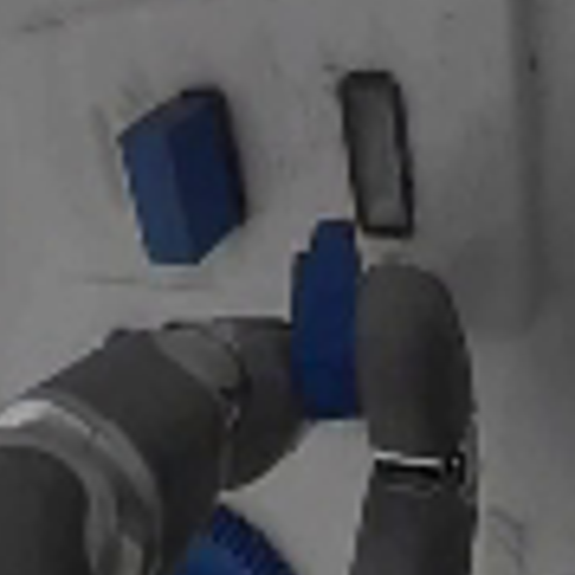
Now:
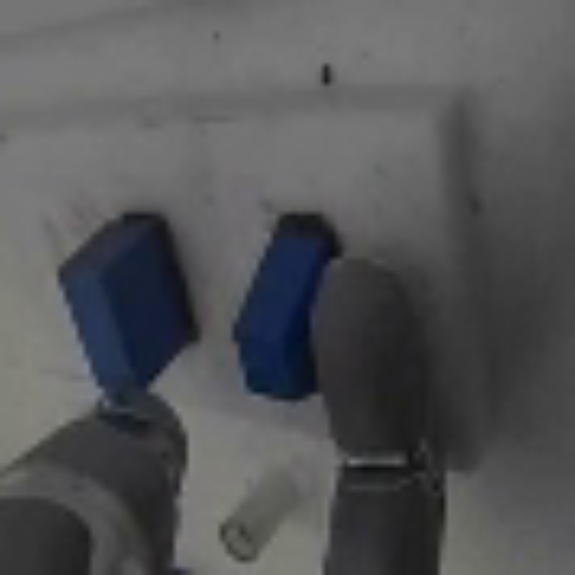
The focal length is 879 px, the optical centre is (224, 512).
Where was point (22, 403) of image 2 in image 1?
[46, 319]
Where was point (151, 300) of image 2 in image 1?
[208, 171]
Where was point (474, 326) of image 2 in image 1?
[532, 181]
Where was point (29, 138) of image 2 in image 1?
[84, 22]
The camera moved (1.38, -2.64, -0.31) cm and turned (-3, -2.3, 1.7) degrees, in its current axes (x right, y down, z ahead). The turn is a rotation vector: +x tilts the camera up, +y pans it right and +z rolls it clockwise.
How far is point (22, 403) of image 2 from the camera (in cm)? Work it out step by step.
Match in image 1: (46, 319)
Lens distortion: too large to triangulate
Estimated depth ≈ 22.7 cm
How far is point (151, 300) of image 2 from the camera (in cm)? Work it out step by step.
Match in image 1: (208, 171)
Lens distortion: too large to triangulate
Estimated depth ≈ 14.8 cm
